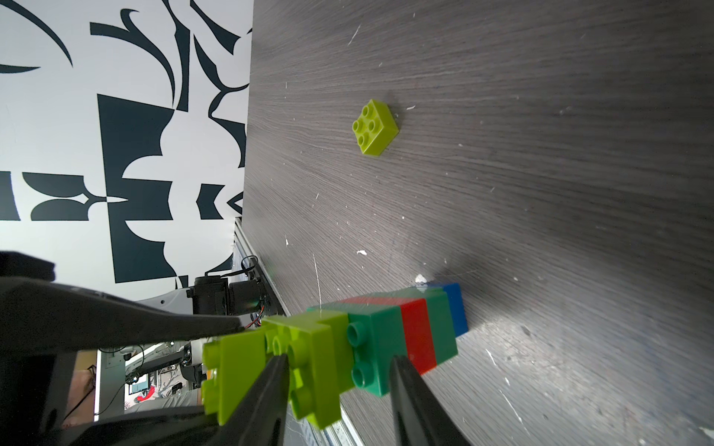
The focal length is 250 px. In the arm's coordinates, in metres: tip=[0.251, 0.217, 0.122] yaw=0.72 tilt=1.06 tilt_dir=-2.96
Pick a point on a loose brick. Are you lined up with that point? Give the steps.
Loose brick: at (375, 127)
Going straight down, the gripper lands at: (345, 367)
Error right in the picture ~ -0.085 m (as if seen from straight overhead; perspective puts the point's pixel right of the landing spot)
Error up in the picture ~ 0.129 m
Picture right, in the arm's axes = (cos(yaw), sin(yaw)) = (cos(0.72), sin(0.72)) = (0.752, 0.659)
Picture up, in the arm's axes = (-sin(yaw), cos(yaw)) = (-0.659, 0.752)
Move = error right * picture right + error up * picture up = -0.085 * (0.752, 0.659) + 0.129 * (-0.659, 0.752) = (-0.149, 0.041) m
Target = tip + move = (0.251, 0.217) + (-0.149, 0.041) = (0.102, 0.258) m
Distance to move = sqrt((-0.149)**2 + 0.041**2) = 0.155 m
Lined up (within 0.02 m)? 0.155 >= 0.02, so no
